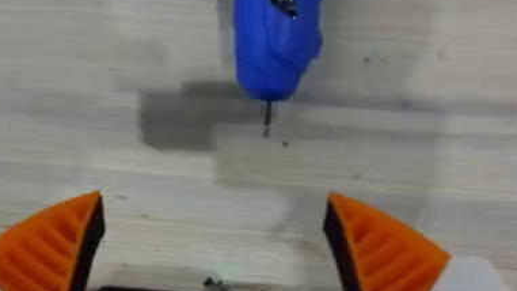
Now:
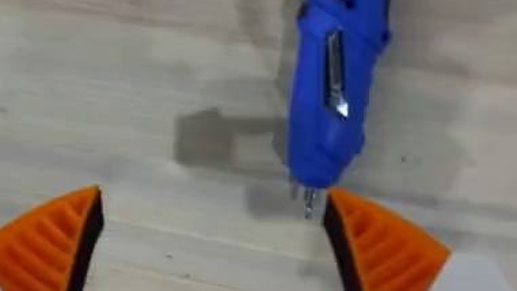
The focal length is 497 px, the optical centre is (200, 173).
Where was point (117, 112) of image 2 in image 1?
[40, 40]
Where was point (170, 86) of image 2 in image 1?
[96, 2]
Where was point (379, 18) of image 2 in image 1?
out of view
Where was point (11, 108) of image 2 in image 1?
out of view
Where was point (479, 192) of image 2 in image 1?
[452, 89]
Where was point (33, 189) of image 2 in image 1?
out of view
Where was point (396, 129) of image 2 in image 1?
[357, 27]
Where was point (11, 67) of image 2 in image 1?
out of view
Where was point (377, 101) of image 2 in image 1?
out of view
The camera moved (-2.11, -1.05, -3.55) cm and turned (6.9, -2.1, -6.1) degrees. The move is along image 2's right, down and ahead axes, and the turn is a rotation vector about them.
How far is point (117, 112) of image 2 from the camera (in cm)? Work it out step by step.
Same point in image 1: (40, 40)
Lens distortion: small
Corrected for the turn = (40, 40) rotated by (-6.9, 2.1, 6.1) degrees = (75, 89)
Parallax in x = 75 - 117 = -42 px
Pixels from centre = 75 - 200 = -125 px
Depth = (focal length · move right - pixels from centre · move ahead) / parallax = (497 · (-2.11) - (-125) · (-3.55)) / (-42) = (-1048.67 - 443.75) / (-42) = -1492.42 / (-42) = 35.5 cm
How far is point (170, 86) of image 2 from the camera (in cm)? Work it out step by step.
Same point in image 1: (96, 2)
Lens distortion: small
Corrected for the turn = (96, 2) rotated by (-6.9, 2.1, 6.1) degrees = (133, 59)
Parallax in x = 133 - 170 = -37 px
Pixels from centre = 133 - 200 = -67 px
Depth = (focal length · move right - pixels from centre · move ahead) / parallax = (497 · (-2.11) - (-67) · (-3.55)) / (-37) = (-1048.67 - 237.85) / (-37) = -1286.52 / (-37) = 34.8 cm
